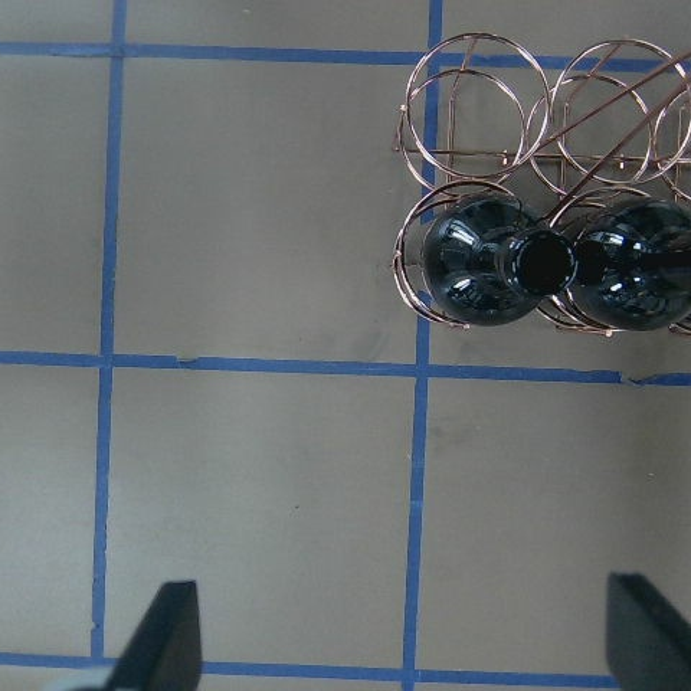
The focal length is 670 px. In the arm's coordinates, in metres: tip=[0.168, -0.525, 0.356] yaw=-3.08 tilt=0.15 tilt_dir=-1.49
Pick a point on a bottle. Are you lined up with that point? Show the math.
Bottle: pixel (504, 255)
Where the gripper would land: (368, 436)
Offset right in the image ≈ 0.053 m
Offset up in the image ≈ 0.098 m
Image right, in the arm's axes = (cos(yaw), sin(yaw)) = (cos(-3.08), sin(-3.08)) = (-0.998, -0.062)
Image up, in the arm's axes = (-sin(yaw), cos(yaw)) = (0.062, -0.998)
Move = offset right * image right + offset up * image up = 0.053 * (-0.998, -0.062) + 0.098 * (0.062, -0.998) = (-0.047, -0.101) m
Goal = tip + move = (0.168, -0.525) + (-0.047, -0.101) = (0.121, -0.626) m
Distance to move = sqrt((-0.047)^2 + (-0.101)^2) = 0.111 m
Lined up (within 0.02 m)? 0.111 >= 0.02, so no
